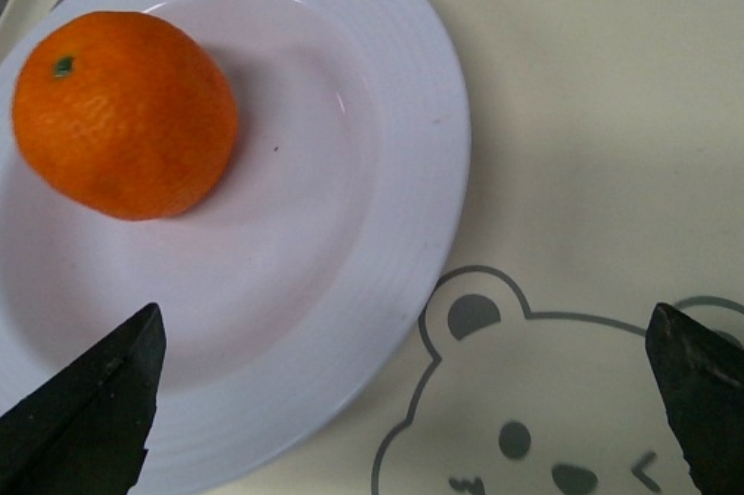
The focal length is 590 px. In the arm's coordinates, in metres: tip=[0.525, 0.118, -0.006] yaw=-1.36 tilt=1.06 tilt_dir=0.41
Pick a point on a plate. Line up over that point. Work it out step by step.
Plate: at (293, 280)
Going straight down, the gripper lands at: (470, 401)
Error right in the image ≈ -0.054 m
Error up in the image ≈ 0.040 m
Image right, in the arm's axes = (cos(yaw), sin(yaw)) = (cos(-1.36), sin(-1.36)) = (0.209, -0.978)
Image up, in the arm's axes = (-sin(yaw), cos(yaw)) = (0.978, 0.209)
Move = error right × image right + error up × image up = -0.054 × (0.209, -0.978) + 0.040 × (0.978, 0.209) = (0.028, 0.061) m
Target = tip + move = (0.525, 0.118) + (0.028, 0.061) = (0.553, 0.179) m
Length of the move = √(0.028² + 0.061²) = 0.067 m
Lined up before the move (within 0.02 m)? 0.067 ≥ 0.02, so no
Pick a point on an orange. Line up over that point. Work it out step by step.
Orange: at (124, 108)
Going straight down, the gripper lands at: (470, 401)
Error right in the image ≈ -0.089 m
Error up in the image ≈ 0.080 m
Image right, in the arm's axes = (cos(yaw), sin(yaw)) = (cos(-1.36), sin(-1.36)) = (0.209, -0.978)
Image up, in the arm's axes = (-sin(yaw), cos(yaw)) = (0.978, 0.209)
Move = error right × image right + error up × image up = -0.089 × (0.209, -0.978) + 0.080 × (0.978, 0.209) = (0.060, 0.104) m
Target = tip + move = (0.525, 0.118) + (0.060, 0.104) = (0.585, 0.222) m
Length of the move = √(0.060² + 0.104²) = 0.120 m
Lined up before the move (within 0.02 m)? 0.120 ≥ 0.02, so no
